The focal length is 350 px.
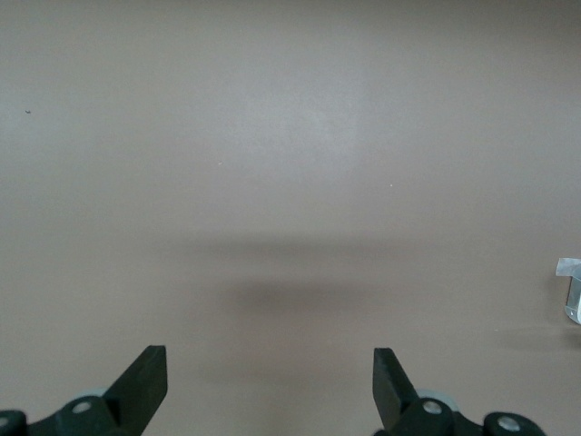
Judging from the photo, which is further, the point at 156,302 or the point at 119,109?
the point at 156,302

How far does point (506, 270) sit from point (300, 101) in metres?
0.435

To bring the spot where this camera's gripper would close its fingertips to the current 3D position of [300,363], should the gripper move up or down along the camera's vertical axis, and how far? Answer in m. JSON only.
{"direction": "down", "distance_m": 0.183}

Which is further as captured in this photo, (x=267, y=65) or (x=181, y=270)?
(x=181, y=270)

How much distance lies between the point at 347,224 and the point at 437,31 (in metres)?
0.322

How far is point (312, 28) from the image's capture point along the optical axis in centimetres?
52.7

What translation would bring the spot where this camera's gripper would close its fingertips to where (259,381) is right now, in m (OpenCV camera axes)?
(-0.049, 0.216, 0.449)

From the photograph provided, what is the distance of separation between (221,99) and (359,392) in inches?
21.41

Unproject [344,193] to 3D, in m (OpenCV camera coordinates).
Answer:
(0.082, -0.046, 0.563)

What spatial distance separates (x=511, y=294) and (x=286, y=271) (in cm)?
37.9

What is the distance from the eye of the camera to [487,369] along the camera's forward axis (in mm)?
604

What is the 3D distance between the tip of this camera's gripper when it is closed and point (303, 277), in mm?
422

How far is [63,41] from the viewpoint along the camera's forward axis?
0.534 meters

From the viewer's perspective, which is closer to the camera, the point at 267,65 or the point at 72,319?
the point at 267,65

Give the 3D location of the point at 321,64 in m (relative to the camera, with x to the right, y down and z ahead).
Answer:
(0.043, -0.241, 0.535)

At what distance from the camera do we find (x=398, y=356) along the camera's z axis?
60.2 centimetres

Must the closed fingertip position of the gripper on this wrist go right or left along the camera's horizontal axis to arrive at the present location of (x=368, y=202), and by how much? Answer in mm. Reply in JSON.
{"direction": "right", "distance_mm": 130}

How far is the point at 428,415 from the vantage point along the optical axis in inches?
3.95

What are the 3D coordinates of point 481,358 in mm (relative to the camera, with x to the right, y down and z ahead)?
(324, 235, 601)

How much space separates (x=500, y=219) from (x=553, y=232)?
0.297 ft

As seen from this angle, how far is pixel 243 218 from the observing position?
1.874 feet

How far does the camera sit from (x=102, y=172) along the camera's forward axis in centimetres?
56.3

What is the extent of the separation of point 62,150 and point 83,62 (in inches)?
5.57

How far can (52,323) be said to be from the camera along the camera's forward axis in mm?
602

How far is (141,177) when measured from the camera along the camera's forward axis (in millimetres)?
564
